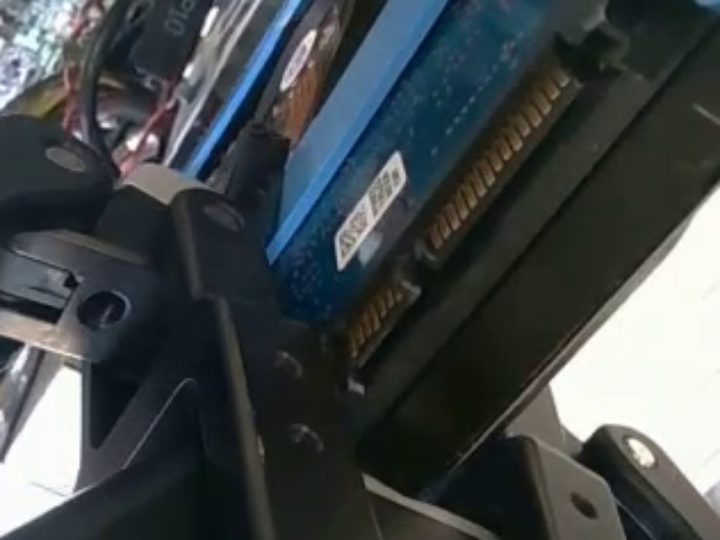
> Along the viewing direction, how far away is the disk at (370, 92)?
approx. 12.5 centimetres
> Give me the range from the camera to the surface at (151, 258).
approx. 10.9 centimetres
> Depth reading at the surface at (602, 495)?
approx. 10.5 centimetres
